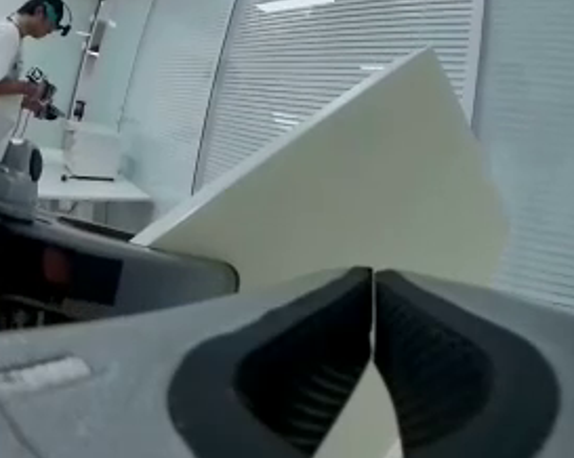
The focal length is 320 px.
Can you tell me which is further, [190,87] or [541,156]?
[190,87]

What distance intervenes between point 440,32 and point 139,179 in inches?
72.25

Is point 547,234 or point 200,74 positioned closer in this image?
point 547,234

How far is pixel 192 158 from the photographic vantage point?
1503mm

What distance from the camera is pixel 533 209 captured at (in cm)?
60.1

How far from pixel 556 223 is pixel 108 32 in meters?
3.79

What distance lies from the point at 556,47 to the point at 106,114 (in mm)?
2987

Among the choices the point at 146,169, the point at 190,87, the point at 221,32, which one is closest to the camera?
the point at 221,32

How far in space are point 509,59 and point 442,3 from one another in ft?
0.89

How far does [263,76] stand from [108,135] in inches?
46.41

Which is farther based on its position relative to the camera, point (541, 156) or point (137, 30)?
point (137, 30)

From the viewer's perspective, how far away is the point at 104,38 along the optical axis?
2.81 m

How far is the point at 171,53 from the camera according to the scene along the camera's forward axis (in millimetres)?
1689

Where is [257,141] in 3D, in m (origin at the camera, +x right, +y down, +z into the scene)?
(-0.119, -0.321, 1.190)

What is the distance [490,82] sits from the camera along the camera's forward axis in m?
0.61

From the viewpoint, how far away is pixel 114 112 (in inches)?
91.63

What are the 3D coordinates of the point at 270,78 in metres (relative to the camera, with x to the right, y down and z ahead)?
(-0.082, -0.559, 1.130)

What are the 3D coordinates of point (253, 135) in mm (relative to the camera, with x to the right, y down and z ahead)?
(-138, -349, 1204)

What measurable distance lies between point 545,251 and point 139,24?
2.84 meters

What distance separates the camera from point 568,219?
21.68 inches

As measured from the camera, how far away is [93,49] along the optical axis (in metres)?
3.10

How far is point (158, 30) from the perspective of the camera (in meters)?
1.85

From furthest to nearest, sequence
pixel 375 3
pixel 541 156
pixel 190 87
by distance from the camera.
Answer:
pixel 190 87 → pixel 375 3 → pixel 541 156
